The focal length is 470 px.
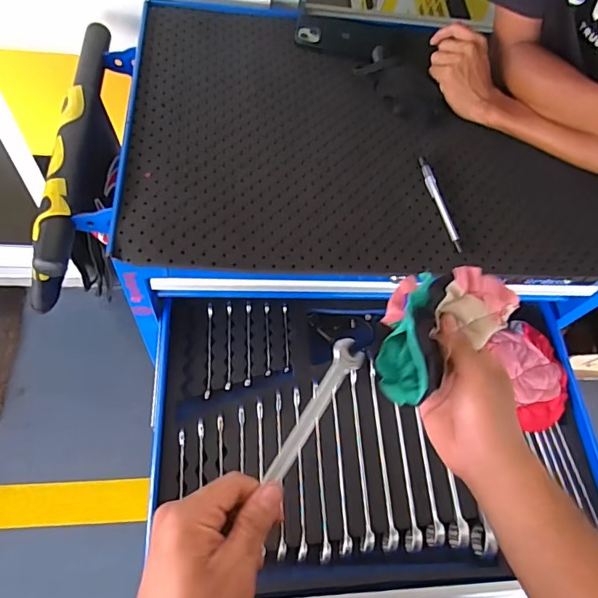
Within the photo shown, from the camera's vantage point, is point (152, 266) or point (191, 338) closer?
point (152, 266)

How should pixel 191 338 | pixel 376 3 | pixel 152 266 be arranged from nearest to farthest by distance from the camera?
pixel 152 266 < pixel 191 338 < pixel 376 3

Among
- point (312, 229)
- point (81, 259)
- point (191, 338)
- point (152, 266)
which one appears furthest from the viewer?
point (81, 259)

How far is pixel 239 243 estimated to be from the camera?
543 millimetres

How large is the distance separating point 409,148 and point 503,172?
0.439 ft

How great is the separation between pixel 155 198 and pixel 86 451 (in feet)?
3.452

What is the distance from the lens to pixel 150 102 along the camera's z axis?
0.632 m

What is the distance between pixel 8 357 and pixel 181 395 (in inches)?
41.29

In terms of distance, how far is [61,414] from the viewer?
133.9 cm

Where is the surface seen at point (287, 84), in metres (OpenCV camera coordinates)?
(-0.017, -0.315, 0.690)

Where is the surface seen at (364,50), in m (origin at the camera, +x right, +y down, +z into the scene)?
(0.101, -0.386, 0.728)

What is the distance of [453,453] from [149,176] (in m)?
0.453

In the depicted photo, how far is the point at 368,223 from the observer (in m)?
0.582

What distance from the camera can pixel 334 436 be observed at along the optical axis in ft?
1.992

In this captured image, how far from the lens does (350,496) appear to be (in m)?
0.582

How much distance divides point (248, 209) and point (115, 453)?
1066mm

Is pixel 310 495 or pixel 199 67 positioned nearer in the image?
pixel 310 495

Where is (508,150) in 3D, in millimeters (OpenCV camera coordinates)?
(299, -212, 672)

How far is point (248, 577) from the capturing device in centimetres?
28.6

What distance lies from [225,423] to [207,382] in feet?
0.204

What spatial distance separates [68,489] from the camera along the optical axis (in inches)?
50.68

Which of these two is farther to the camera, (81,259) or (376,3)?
(376,3)

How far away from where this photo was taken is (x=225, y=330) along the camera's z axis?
66.0cm
